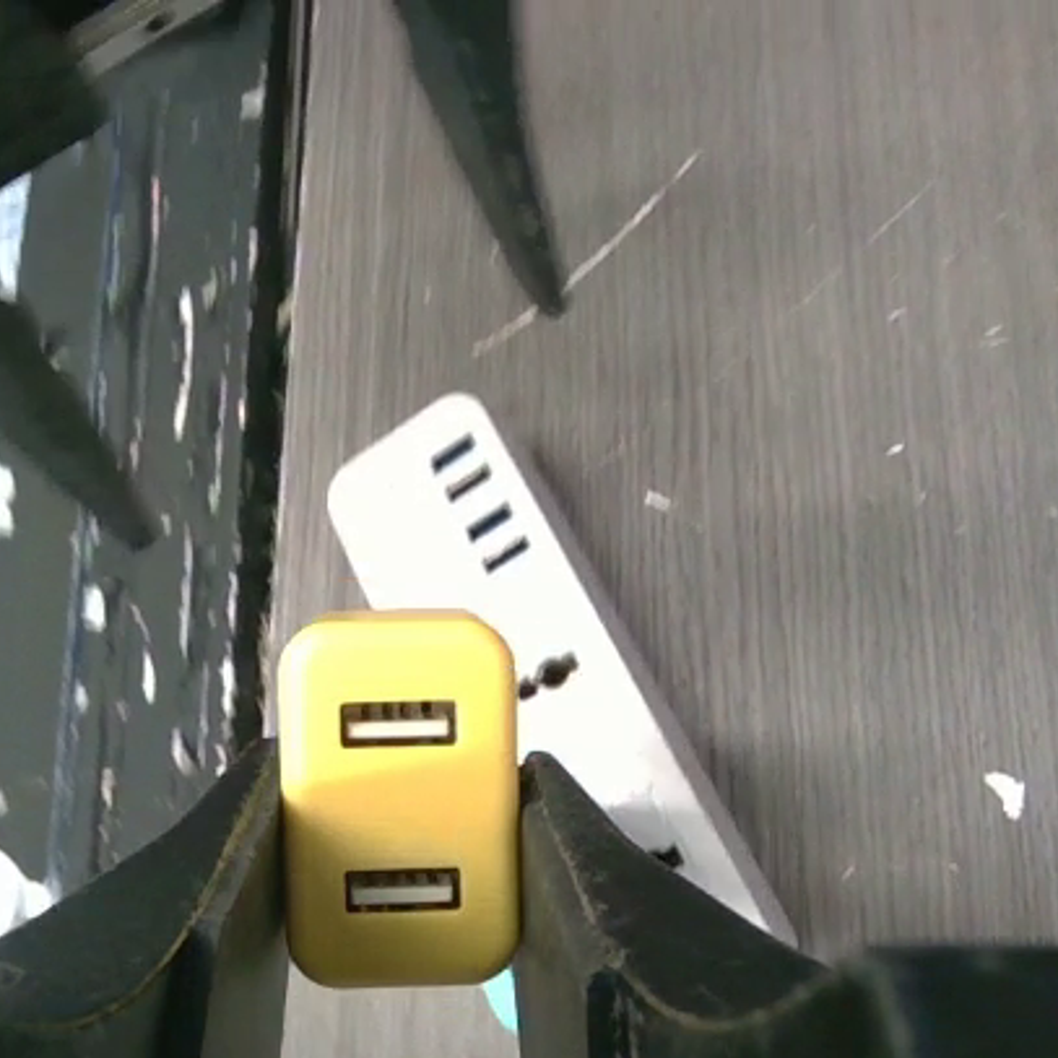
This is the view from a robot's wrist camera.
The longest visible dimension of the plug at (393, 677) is 4.0 cm.
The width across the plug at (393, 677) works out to 2.5 cm.
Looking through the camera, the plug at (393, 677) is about 12.0 cm away.
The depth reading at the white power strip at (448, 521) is 27.8 cm.
